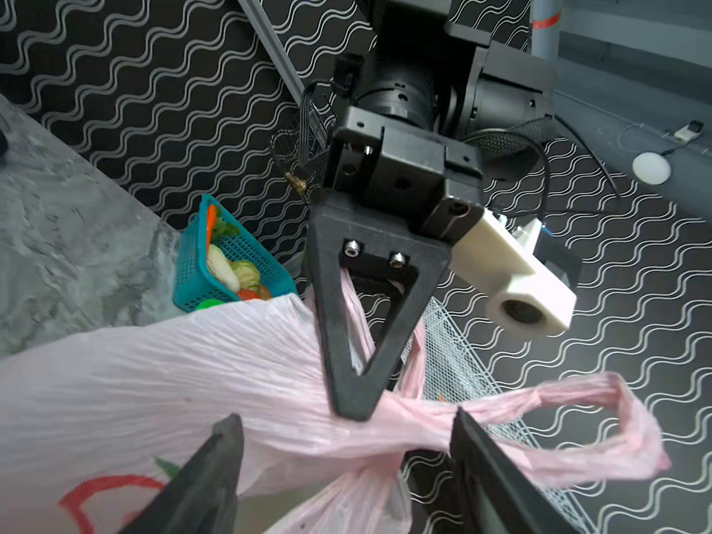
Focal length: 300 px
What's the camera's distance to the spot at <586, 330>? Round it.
23 inches
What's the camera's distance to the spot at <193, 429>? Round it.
4 inches
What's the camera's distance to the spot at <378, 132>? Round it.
5 inches
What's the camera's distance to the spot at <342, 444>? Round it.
5 inches
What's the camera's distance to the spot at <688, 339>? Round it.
21 inches
